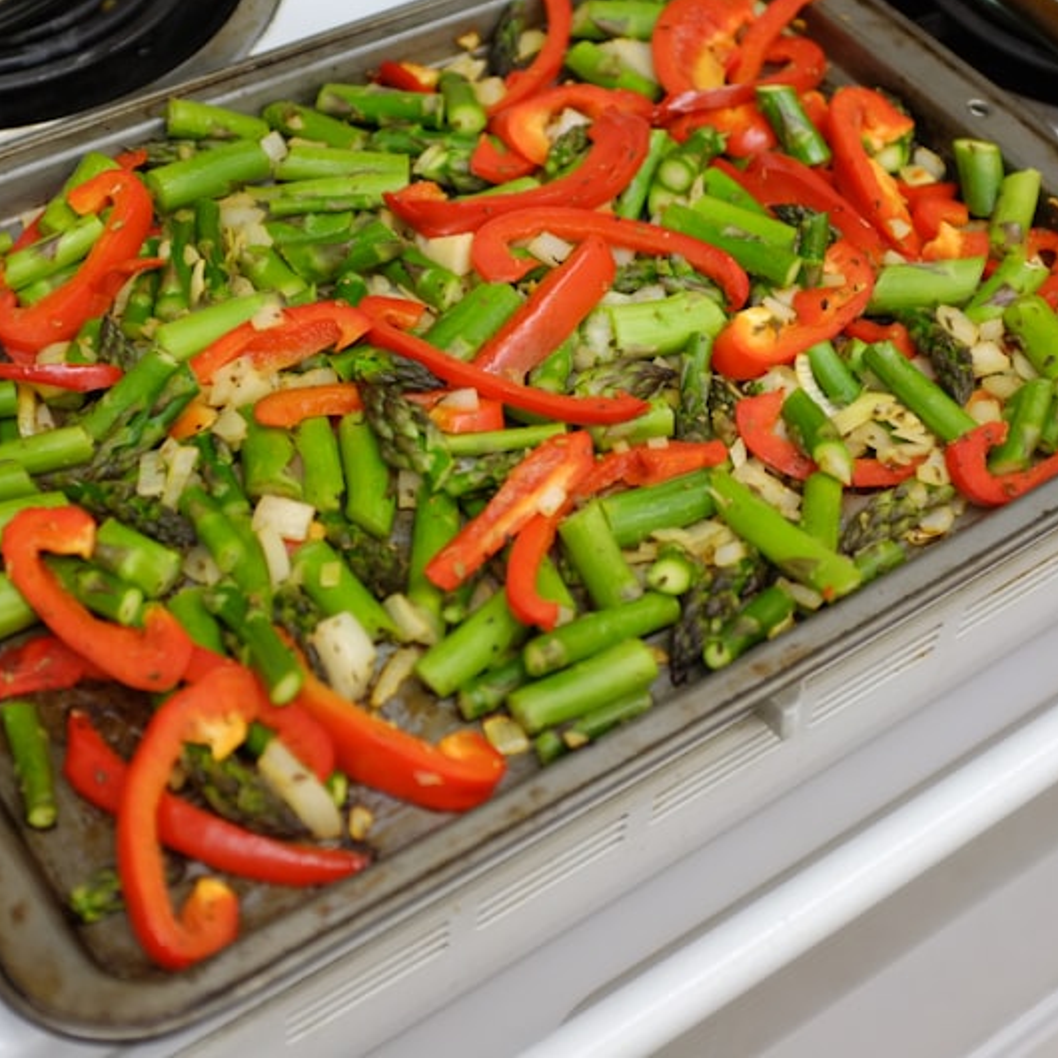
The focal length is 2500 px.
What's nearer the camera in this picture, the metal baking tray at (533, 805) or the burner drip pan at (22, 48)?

The metal baking tray.

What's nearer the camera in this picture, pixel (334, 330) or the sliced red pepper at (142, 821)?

The sliced red pepper at (142, 821).

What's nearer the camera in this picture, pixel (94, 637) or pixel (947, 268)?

Pixel (94, 637).

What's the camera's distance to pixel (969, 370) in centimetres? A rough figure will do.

80 centimeters.

